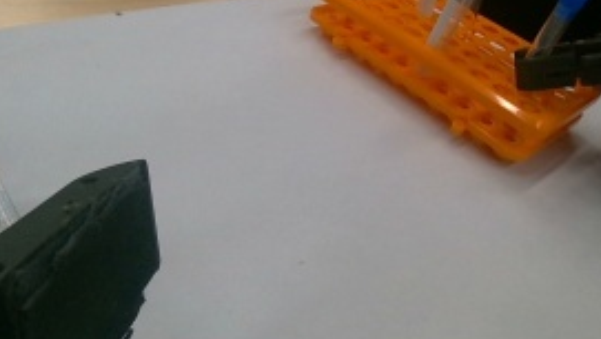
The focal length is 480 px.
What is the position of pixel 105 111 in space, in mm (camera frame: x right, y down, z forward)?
(-124, -37, 321)

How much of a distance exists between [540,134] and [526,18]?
3.044ft

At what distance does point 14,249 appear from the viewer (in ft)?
0.212

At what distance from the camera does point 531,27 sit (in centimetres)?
110.1

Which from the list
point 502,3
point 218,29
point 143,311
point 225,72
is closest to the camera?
point 143,311

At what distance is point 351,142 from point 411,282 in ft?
0.389

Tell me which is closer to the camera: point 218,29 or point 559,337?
point 559,337

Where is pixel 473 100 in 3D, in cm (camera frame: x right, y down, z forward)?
(12.8, -5.1, 34.6)

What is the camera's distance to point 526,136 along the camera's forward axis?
33.0 cm

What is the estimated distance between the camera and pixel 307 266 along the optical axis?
25.6cm

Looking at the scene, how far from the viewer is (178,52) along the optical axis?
0.391 m

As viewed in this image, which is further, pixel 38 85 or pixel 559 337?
pixel 38 85

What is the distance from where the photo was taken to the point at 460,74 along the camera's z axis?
351 mm

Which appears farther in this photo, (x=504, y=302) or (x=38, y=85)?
(x=38, y=85)

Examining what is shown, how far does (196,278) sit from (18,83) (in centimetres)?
19.2

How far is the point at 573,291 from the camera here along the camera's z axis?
0.896 feet

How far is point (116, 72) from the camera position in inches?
14.00

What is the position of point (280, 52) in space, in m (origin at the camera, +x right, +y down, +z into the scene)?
(-0.016, -0.102, 0.420)

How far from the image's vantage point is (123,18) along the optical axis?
41.4 centimetres

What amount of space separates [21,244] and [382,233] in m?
0.235

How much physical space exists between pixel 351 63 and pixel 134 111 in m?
0.193

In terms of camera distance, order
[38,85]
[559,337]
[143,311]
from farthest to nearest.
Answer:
[38,85], [559,337], [143,311]

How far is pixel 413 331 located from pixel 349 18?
11.89 inches
